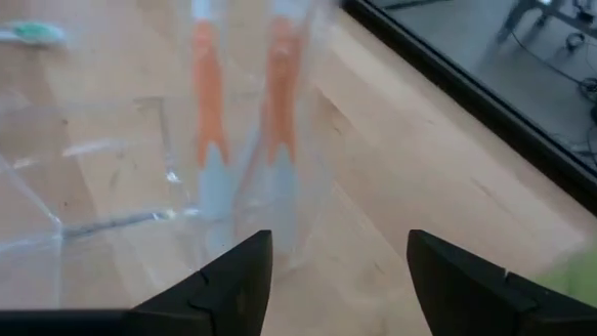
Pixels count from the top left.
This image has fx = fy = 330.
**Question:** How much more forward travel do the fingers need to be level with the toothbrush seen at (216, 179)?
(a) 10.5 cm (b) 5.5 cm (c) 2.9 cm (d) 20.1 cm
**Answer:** a

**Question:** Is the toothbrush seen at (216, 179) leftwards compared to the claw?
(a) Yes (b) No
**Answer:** a

